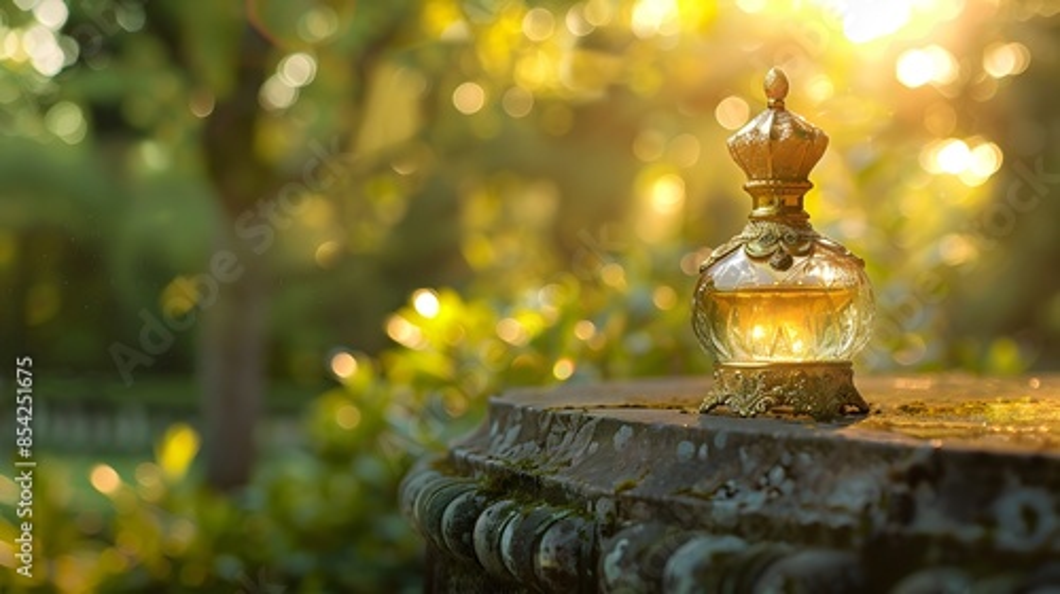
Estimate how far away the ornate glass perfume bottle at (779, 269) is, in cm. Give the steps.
Opposite edges: (774, 69), (763, 415)
Actual span: about 13.8 cm
Span in pixels = sqrt((774 - 763)^2 + (415 - 69)^2) = 346 px
Focal length: about 2030 px
Distance from the camera = focal length * actual span / span in pixels = 2030 * 13.8 / 346 = 81.0 cm
